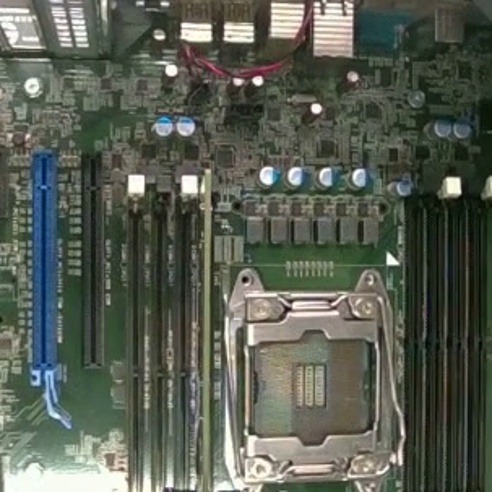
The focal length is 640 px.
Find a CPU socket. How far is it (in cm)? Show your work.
Location: (314, 413)
Edge pixels: (314, 291), (314, 479)
Apparent size = 479 - 291 = 188 px
Real size ≈ 8.3 cm
Depth = focal length × real size / apparent size = 640 × 8.3 / 188 = 28.3 cm
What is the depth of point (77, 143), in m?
0.28
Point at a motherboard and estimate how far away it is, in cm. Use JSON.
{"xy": [83, 289], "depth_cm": 27.3}
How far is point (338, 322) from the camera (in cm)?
28.0
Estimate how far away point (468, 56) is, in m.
0.29
